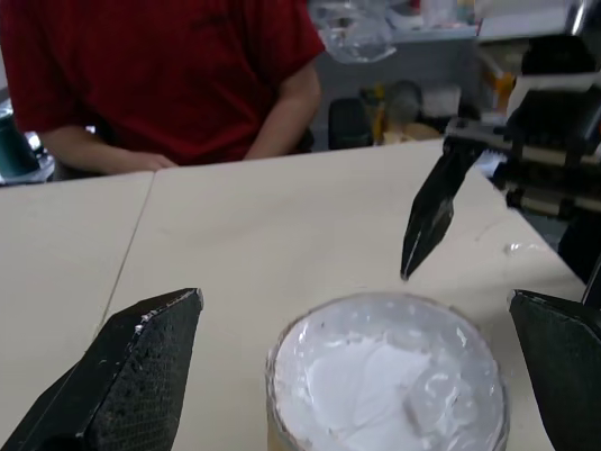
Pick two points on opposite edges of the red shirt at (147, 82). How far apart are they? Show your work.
Physical span ~ 50.5 cm
Edge pixels: (9, 82), (281, 82)
Span in the image = 281 - 9 = 272 px
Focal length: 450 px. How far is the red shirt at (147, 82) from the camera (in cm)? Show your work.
Distance from the camera = focal length * physical span / span in the image = 450 * 50.5 / 272 = 83.5 cm
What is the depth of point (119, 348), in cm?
6.8
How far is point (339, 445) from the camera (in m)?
0.114
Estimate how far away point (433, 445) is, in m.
0.114
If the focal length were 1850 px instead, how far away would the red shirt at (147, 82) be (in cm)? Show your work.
Distance from the camera = focal length * physical span / span in the image = 1850 * 50.5 / 272 = 343.5 cm
